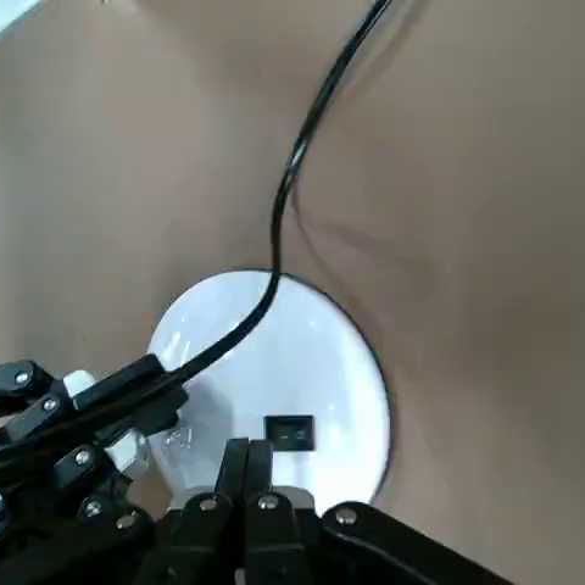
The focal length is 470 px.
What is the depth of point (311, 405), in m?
0.207
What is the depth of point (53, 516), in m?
0.161
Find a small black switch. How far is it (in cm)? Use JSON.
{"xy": [290, 432], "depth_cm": 21.1}
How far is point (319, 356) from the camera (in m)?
0.206
